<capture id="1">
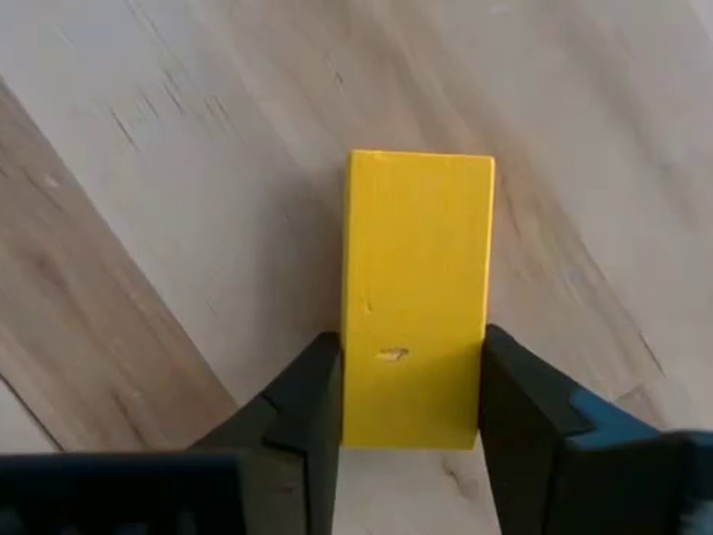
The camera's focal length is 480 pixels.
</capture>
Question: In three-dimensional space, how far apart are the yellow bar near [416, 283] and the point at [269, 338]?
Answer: 3.8 centimetres.

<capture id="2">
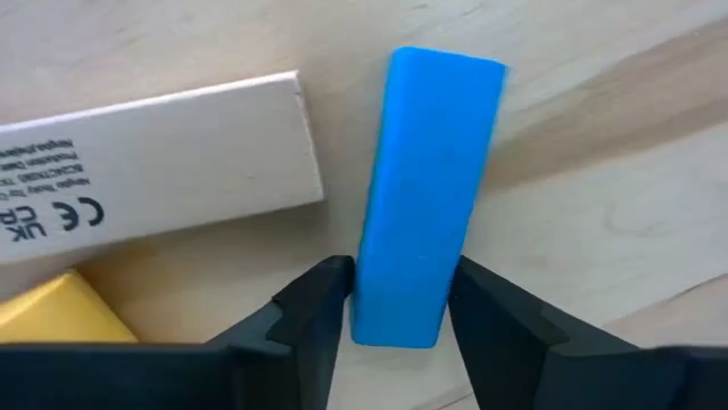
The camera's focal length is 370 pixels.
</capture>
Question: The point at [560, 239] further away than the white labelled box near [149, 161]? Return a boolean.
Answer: True

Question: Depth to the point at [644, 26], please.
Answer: 9.0 centimetres.

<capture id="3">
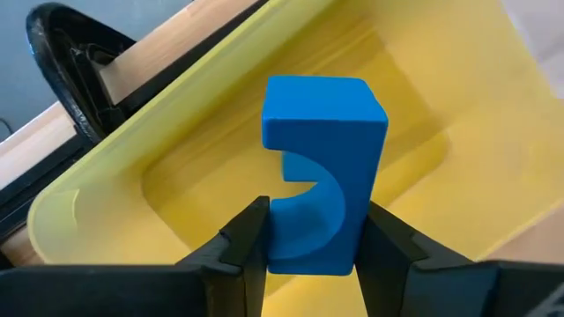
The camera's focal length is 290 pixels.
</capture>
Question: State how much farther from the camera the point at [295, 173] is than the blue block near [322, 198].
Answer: 3.7 centimetres.

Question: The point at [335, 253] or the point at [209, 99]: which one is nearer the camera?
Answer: The point at [335, 253].

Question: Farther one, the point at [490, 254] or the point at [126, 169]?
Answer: The point at [490, 254].

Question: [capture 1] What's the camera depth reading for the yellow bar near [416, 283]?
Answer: 9.2 centimetres.

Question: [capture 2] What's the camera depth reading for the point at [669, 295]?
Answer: 11.8 centimetres.

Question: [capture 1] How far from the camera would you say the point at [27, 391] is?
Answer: 11.1 centimetres.

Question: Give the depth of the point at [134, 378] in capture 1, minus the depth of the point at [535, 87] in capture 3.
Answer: -5.6 centimetres.

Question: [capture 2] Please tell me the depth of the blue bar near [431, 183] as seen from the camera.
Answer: 8.4 centimetres.

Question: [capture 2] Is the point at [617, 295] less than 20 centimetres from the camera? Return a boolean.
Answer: True

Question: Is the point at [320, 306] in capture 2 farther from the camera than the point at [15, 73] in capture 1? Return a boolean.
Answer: False

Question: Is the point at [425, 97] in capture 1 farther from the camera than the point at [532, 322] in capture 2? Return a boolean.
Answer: True

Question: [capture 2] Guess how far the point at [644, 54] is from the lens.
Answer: 9.2 centimetres.

